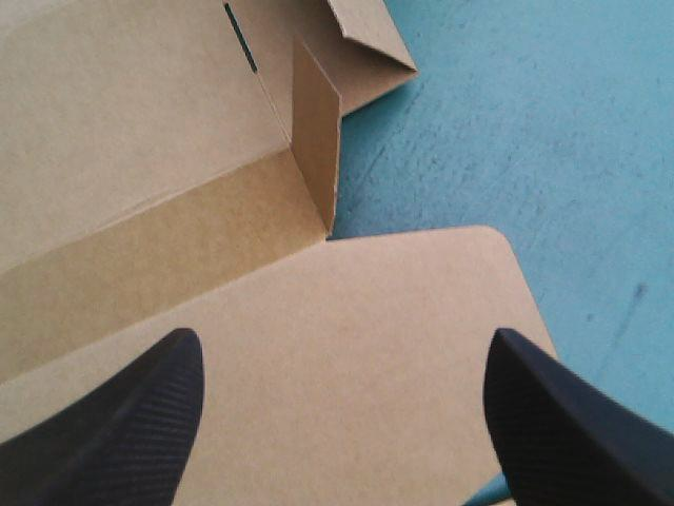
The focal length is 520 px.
Operator: Can you tell how far pixel <360, 304> is from the camera? Measure in metres. Reply in plain English.
Robot: The distance between the lens and pixel <360, 304> is 0.353 m.
Operator: How far would I have to move to get from the lid @ <348, 316> to pixel <360, 304> in a straight line? Measure in metres. Reply in plain English.
Robot: The estimated distance from pixel <360, 304> to the lid @ <348, 316> is 0.012 m.
Operator: The lid @ <348, 316> is how far from the camera? Measure in metres. Reply in plain English.
Robot: In camera coordinates, the lid @ <348, 316> has a depth of 0.352 m.
Operator: How far does pixel <85, 82> lie from the point of view of this shot? Measure in metres. Reply in plain English.
Robot: In camera coordinates, pixel <85, 82> has a depth of 0.397 m.
Operator: For this image, is the camera closer to pixel <16, 455> or not, when compared with pixel <212, 331>?
Robot: Yes.
